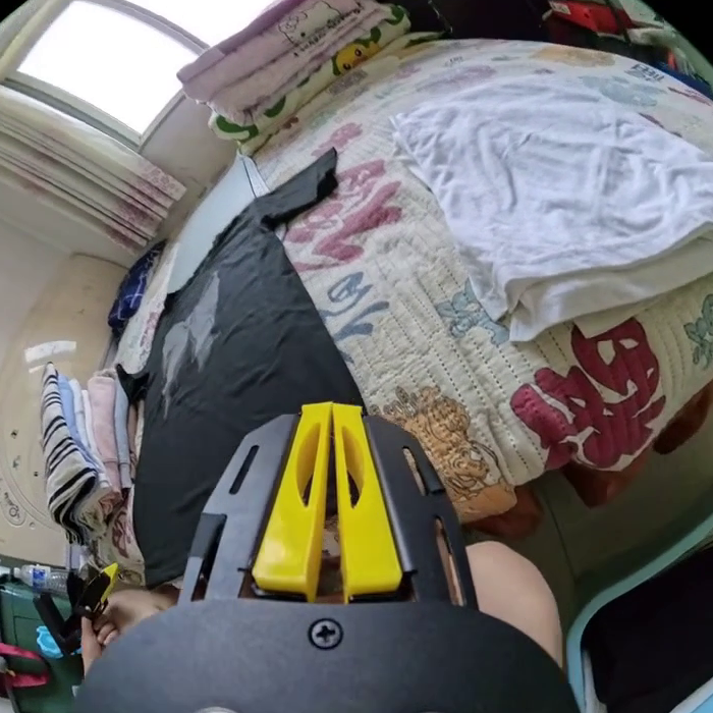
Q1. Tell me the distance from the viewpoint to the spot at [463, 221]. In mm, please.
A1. 347

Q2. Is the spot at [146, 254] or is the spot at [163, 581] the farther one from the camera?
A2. spot at [146, 254]

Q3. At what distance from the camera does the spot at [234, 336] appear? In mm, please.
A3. 572

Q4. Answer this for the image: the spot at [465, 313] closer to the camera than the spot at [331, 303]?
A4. Yes

